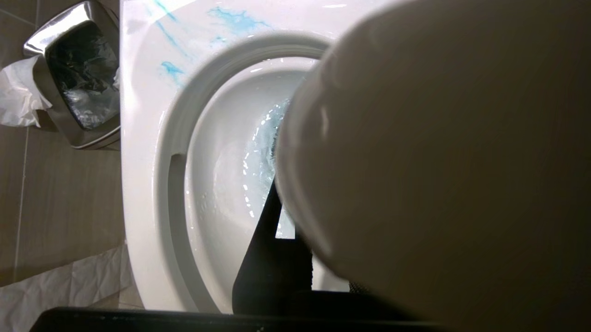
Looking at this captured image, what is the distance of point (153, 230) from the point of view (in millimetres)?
342

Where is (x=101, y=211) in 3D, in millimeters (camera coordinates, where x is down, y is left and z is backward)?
(116, 487, -742)

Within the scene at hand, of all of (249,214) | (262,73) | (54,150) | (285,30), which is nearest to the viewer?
(285,30)

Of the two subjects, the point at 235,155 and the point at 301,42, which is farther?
the point at 235,155

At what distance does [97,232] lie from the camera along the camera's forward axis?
29.02 inches

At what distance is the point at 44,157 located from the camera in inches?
22.92

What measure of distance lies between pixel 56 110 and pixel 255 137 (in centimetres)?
34.6

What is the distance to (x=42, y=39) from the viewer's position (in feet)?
1.650

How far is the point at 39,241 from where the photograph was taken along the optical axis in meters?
0.593

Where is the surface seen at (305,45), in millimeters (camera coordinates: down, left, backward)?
(-137, -13, -336)

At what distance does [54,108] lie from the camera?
1.625 ft

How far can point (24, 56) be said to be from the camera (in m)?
0.506

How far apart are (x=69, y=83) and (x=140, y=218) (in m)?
0.372

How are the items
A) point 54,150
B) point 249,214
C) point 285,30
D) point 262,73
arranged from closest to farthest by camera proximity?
1. point 285,30
2. point 262,73
3. point 249,214
4. point 54,150

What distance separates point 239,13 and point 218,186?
0.795 ft

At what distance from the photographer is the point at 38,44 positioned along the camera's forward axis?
0.502 m

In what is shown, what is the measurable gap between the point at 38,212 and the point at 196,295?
450 millimetres

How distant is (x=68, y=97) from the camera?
1.697 feet

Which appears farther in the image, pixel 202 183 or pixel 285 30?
pixel 202 183

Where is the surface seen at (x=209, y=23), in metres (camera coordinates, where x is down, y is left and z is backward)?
(-0.160, 0.095, -0.330)

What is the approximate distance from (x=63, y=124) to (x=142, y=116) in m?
0.270

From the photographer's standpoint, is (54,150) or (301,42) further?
(54,150)

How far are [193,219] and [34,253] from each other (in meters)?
0.434
